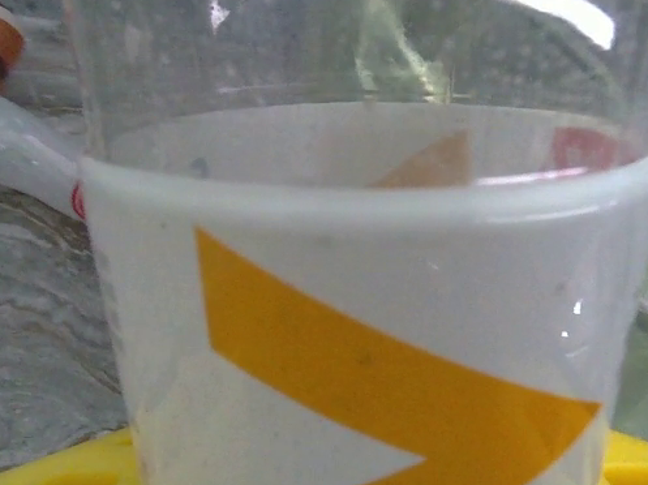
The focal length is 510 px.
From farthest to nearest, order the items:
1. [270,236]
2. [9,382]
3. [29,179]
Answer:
[29,179], [9,382], [270,236]

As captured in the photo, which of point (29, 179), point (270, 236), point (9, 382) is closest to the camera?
point (270, 236)

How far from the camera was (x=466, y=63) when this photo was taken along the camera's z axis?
46 mm

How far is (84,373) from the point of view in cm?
33.3

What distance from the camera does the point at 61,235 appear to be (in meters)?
0.38

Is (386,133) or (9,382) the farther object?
(9,382)

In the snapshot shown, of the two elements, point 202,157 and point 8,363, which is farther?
point 8,363

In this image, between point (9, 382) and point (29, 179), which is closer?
point (9, 382)

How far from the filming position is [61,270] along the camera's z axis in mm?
367

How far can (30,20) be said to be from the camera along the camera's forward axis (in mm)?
502

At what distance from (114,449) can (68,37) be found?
0.55 m

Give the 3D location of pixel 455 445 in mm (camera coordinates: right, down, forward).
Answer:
(12, 18, 44)

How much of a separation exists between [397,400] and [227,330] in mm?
16

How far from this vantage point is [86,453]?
0.07 metres

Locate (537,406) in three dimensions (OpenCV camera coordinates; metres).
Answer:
(0.020, 0.015, 0.046)

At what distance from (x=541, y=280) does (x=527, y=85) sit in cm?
1.9

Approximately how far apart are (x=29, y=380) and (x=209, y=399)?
0.32m

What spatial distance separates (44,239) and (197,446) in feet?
1.24

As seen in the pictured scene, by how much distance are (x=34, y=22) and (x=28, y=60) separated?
59 millimetres

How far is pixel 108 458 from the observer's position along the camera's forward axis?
67mm

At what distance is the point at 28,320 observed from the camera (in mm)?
336

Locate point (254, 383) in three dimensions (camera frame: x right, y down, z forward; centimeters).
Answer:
(-0.6, 1.2, 4.5)

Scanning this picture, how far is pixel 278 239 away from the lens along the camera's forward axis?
0.04 metres
